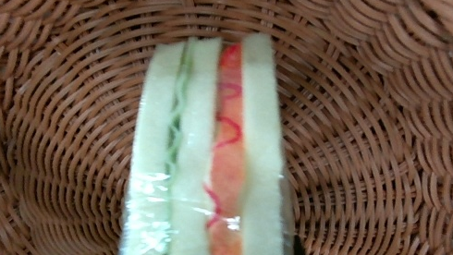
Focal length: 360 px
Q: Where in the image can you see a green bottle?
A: not in the image
Q: Point to the plastic-wrapped sandwich, then give the depth in cm.
A: (210,214), 11.1 centimeters
Q: Find the basket weave and give the pixel.
A: (390,94)
